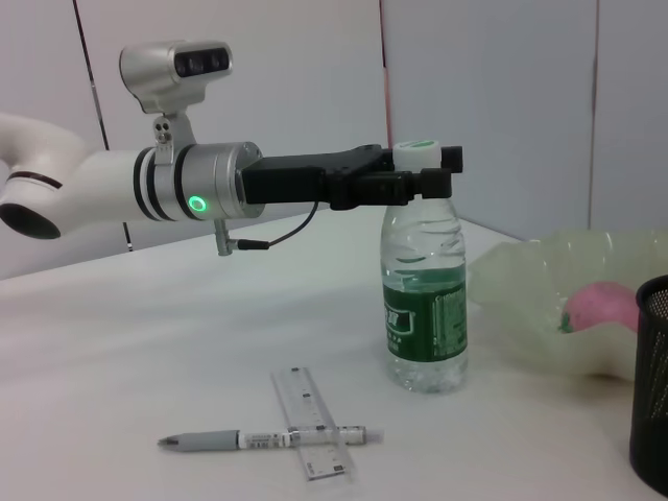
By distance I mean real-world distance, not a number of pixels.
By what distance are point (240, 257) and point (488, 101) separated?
1.147 feet

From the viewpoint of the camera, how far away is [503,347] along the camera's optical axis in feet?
1.69

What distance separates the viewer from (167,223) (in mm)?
879

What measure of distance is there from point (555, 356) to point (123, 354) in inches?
14.29

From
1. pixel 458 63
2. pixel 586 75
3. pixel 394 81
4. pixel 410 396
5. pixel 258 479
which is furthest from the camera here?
pixel 394 81

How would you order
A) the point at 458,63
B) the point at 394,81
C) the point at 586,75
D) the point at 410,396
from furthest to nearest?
the point at 394,81, the point at 458,63, the point at 586,75, the point at 410,396

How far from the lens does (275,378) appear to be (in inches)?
19.56

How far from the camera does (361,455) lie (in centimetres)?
40.1

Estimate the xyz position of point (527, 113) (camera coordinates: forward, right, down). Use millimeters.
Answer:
(685, 201, -150)

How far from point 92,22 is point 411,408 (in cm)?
61.0

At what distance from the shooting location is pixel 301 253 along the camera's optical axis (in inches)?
30.52

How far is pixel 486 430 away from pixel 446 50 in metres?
0.53

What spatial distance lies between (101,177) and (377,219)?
44.9cm

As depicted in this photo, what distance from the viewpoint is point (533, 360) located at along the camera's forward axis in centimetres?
48.4

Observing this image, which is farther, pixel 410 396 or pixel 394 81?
pixel 394 81

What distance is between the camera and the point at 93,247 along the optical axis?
838 millimetres

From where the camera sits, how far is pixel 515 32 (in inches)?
26.61

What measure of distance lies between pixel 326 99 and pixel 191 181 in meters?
0.49

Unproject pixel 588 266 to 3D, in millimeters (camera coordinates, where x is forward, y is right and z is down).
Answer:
(567, 220, 13)

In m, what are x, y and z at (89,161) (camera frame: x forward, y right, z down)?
(0.504, -0.199, -0.072)

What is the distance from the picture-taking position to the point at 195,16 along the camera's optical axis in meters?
0.81

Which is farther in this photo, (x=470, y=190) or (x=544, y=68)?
(x=470, y=190)

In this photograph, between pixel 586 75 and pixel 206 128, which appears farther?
pixel 206 128
